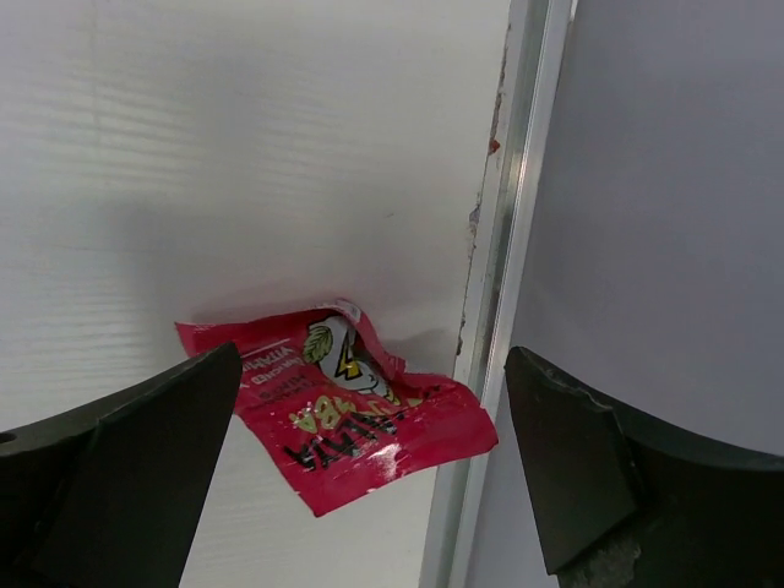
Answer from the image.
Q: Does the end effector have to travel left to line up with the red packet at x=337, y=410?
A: yes
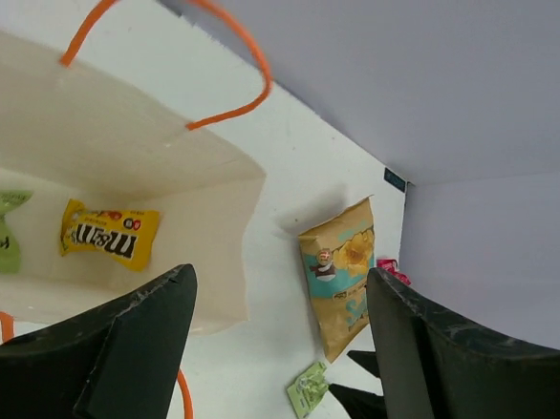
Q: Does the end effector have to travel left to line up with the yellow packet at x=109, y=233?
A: yes
